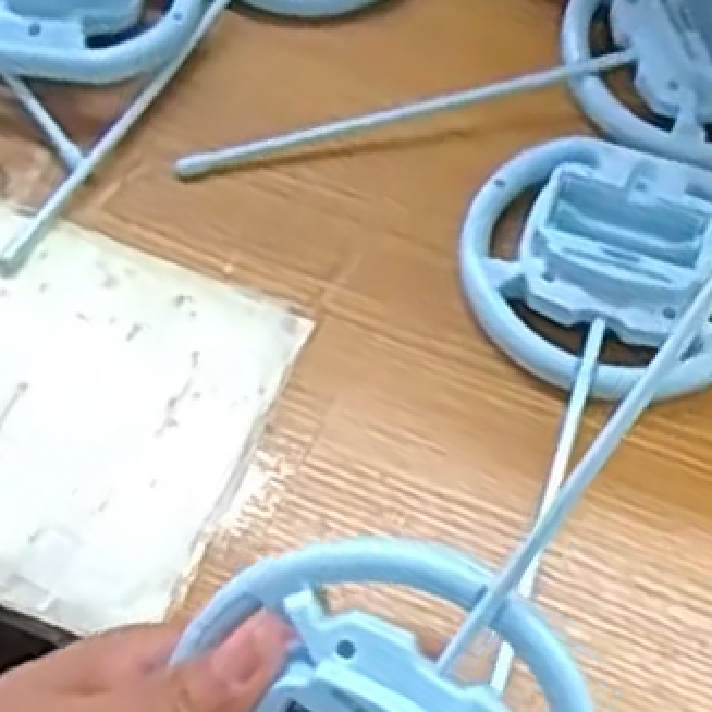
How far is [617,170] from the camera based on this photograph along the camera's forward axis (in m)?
0.499

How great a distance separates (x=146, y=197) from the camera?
0.514 metres

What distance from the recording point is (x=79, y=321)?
1.572 feet

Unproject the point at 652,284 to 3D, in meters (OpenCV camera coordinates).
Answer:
(0.098, -0.023, 0.475)

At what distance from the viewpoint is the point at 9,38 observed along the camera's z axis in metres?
0.520

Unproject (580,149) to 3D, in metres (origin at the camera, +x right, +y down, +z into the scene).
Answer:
(0.080, -0.073, 0.514)

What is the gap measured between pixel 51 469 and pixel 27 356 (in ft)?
0.147

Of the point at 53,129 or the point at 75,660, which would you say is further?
the point at 53,129

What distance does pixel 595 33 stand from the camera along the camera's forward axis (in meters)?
0.553

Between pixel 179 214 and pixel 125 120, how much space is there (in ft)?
0.147

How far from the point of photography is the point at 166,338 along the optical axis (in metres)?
0.478

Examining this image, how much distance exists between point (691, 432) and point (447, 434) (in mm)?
81

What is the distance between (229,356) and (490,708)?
19.3 centimetres

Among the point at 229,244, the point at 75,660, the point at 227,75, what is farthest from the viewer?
the point at 227,75

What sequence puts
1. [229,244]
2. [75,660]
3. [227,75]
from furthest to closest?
[227,75], [229,244], [75,660]

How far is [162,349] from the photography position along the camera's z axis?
18.69 inches

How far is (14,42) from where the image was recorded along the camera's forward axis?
0.520 metres

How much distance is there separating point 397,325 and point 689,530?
0.119 metres

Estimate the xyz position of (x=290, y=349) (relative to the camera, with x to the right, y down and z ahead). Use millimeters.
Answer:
(-22, -2, 480)

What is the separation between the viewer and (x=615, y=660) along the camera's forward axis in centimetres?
42.0

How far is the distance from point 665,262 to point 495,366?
0.066 m

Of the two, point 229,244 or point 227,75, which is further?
point 227,75

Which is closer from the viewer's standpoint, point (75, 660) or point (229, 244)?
point (75, 660)
